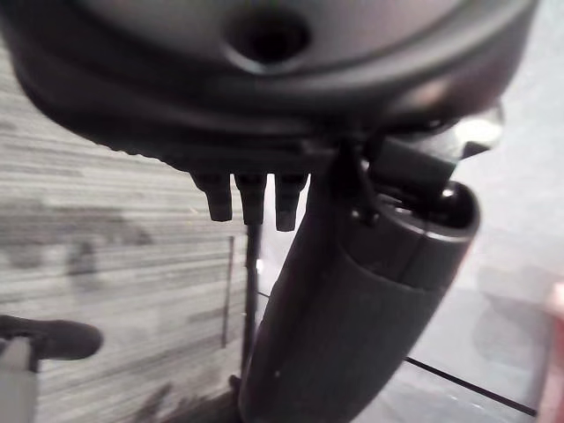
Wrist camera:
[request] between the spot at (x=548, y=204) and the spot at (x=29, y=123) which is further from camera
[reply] spot at (x=29, y=123)
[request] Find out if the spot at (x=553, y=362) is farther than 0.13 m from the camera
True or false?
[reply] true
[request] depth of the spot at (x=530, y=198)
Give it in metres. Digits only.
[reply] 0.370
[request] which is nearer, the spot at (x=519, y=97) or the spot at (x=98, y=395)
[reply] spot at (x=519, y=97)
